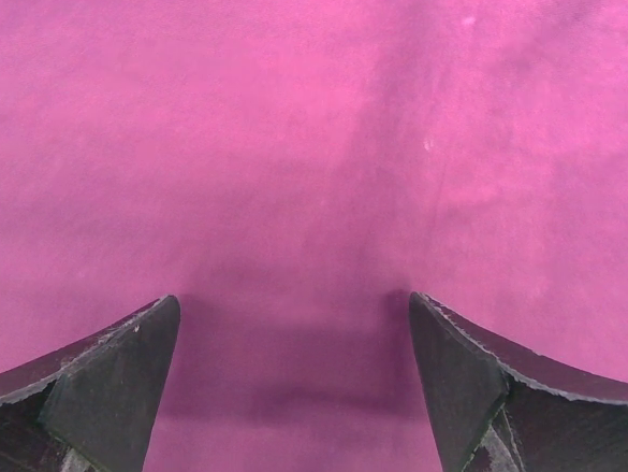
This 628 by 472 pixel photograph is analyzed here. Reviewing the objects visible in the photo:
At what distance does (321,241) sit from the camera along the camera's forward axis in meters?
0.164

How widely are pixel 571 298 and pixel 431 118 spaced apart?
3.58 inches

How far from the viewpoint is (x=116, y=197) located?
6.29 inches

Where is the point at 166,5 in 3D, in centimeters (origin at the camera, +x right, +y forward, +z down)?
(-5.8, 16.2, -9.0)

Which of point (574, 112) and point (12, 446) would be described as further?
point (574, 112)

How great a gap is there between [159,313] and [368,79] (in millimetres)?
116

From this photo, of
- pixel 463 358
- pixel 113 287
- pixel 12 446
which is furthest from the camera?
pixel 113 287

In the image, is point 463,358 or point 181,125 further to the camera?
point 181,125

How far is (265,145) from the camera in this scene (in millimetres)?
163

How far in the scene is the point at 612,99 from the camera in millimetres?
169

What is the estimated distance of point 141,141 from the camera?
161mm

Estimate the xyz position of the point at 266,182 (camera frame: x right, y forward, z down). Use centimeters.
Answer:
(-1.8, 16.3, -2.1)

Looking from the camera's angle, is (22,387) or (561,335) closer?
(22,387)

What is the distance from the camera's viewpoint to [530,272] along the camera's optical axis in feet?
0.539

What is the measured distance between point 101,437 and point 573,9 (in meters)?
0.221

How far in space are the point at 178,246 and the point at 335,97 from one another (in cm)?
8.4

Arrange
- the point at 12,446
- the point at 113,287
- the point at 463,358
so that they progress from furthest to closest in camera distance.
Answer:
the point at 113,287 > the point at 463,358 > the point at 12,446

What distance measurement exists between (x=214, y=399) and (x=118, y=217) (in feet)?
0.257

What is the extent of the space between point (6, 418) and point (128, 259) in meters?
0.100

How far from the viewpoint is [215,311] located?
0.528 feet

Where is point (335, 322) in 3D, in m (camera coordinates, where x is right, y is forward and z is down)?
(0.008, 0.163, 0.033)

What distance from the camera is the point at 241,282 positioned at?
16.2 centimetres

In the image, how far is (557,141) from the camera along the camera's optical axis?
0.548 ft
